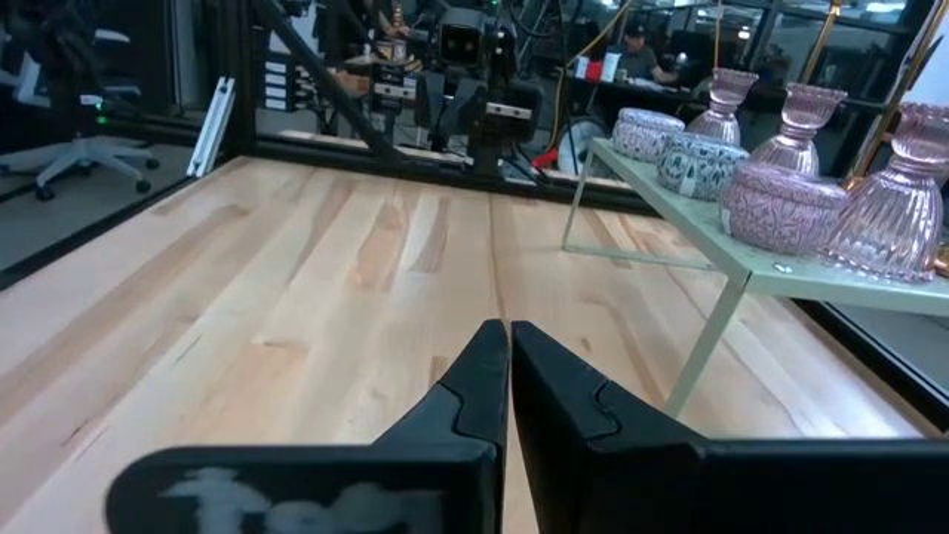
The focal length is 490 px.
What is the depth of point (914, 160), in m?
0.274
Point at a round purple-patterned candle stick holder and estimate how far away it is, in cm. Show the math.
Pixel: (782, 206)
Edges: (771, 249), (790, 171)
Size in the image = √((790 - 771)² + (249 - 171)²) = 80 px
True size ≈ 4.7 cm
Depth = focal length · true size / size in the image = 490 · 4.7 / 80 = 28.8 cm
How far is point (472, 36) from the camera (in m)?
0.500
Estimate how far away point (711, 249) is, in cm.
28.8
